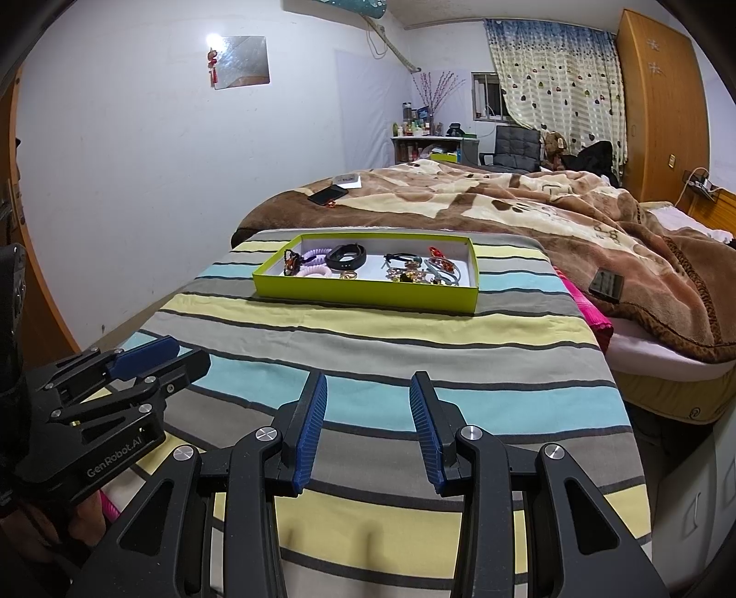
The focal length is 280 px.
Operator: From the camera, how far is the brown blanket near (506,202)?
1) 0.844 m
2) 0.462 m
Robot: 1
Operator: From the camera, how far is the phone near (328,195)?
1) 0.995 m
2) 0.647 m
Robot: 1
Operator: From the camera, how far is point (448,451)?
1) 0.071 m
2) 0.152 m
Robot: 1
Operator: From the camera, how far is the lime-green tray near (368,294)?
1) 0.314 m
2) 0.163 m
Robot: 1
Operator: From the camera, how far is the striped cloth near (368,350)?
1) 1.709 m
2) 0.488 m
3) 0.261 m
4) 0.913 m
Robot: 3
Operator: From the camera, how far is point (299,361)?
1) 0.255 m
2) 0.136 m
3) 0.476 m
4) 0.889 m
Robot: 1
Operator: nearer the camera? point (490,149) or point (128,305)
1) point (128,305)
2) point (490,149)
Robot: 1
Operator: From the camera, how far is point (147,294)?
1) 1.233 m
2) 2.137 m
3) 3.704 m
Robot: 1
